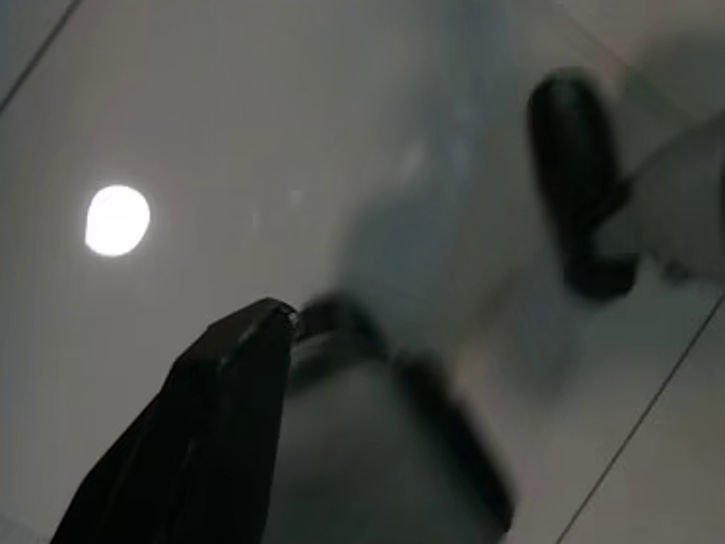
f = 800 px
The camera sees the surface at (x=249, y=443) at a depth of 0.09 meters.
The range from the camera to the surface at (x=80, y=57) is 0.60 meters.
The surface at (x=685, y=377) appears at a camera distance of 0.67 meters.
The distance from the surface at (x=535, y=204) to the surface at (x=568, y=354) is 0.13 meters.
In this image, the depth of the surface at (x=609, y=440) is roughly 0.67 meters.
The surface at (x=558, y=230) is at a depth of 0.63 meters.
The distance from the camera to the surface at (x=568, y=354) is 0.65 meters.
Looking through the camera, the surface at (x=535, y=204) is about 0.64 meters away.
